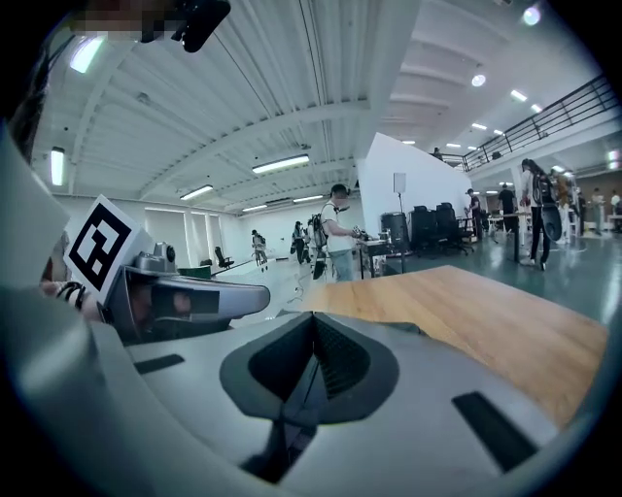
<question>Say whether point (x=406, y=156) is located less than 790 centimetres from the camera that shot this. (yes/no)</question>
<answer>Yes</answer>
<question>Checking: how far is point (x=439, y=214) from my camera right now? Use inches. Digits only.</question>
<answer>111.8</answer>
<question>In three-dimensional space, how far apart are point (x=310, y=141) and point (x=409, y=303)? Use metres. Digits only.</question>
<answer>3.070</answer>
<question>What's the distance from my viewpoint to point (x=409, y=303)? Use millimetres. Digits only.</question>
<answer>545</answer>
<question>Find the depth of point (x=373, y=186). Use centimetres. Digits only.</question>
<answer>336.7</answer>
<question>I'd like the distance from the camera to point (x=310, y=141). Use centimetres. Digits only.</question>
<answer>255.1</answer>
